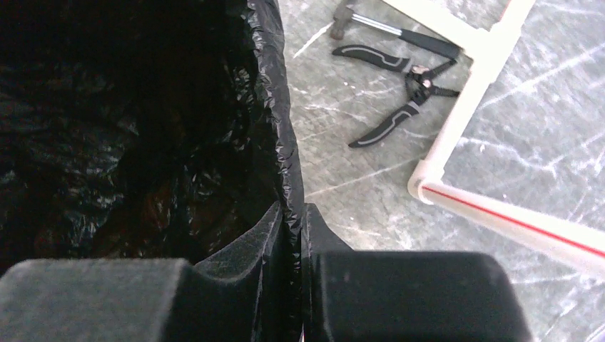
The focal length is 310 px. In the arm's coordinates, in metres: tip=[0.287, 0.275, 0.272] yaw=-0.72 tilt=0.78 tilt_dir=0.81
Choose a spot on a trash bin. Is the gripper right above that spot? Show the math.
Trash bin: at (150, 165)
Spot straight below the gripper: (297, 166)
Error right in the image ≈ -0.142 m
Error up in the image ≈ 0.010 m
Image right, in the arm's axes = (cos(yaw), sin(yaw)) = (cos(-0.72), sin(-0.72)) = (0.752, -0.659)
Image up, in the arm's axes = (-sin(yaw), cos(yaw)) = (0.659, 0.752)
Move = error right × image right + error up × image up = -0.142 × (0.752, -0.659) + 0.010 × (0.659, 0.752) = (-0.100, 0.101) m
Target = tip + move = (0.287, 0.275) + (-0.100, 0.101) = (0.187, 0.376) m
Distance to move = √((-0.100)² + 0.101²) = 0.142 m
Lined up (within 0.02 m)? 0.142 ≥ 0.02, so no
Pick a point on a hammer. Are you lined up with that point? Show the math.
Hammer: at (446, 49)
Spot straight below the gripper: (297, 166)
Error right in the image ≈ 0.192 m
Error up in the image ≈ 0.153 m
Image right, in the arm's axes = (cos(yaw), sin(yaw)) = (cos(-0.72), sin(-0.72)) = (0.752, -0.659)
Image up, in the arm's axes = (-sin(yaw), cos(yaw)) = (0.659, 0.752)
Move = error right × image right + error up × image up = 0.192 × (0.752, -0.659) + 0.153 × (0.659, 0.752) = (0.245, -0.011) m
Target = tip + move = (0.287, 0.275) + (0.245, -0.011) = (0.532, 0.264) m
Distance to move = √(0.245² + (-0.011)²) = 0.245 m
Lined up (within 0.02 m)? 0.245 ≥ 0.02, so no
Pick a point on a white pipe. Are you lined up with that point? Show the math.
White pipe: at (572, 242)
Spot straight below the gripper: (297, 166)
Error right in the image ≈ 0.156 m
Error up in the image ≈ -0.024 m
Image right, in the arm's axes = (cos(yaw), sin(yaw)) = (cos(-0.72), sin(-0.72)) = (0.752, -0.659)
Image up, in the arm's axes = (-sin(yaw), cos(yaw)) = (0.659, 0.752)
Move = error right × image right + error up × image up = 0.156 × (0.752, -0.659) + (-0.024) × (0.659, 0.752) = (0.101, -0.121) m
Target = tip + move = (0.287, 0.275) + (0.101, -0.121) = (0.388, 0.154) m
Distance to move = √(0.101² + (-0.121)²) = 0.158 m
Lined up (within 0.02 m)? 0.158 ≥ 0.02, so no
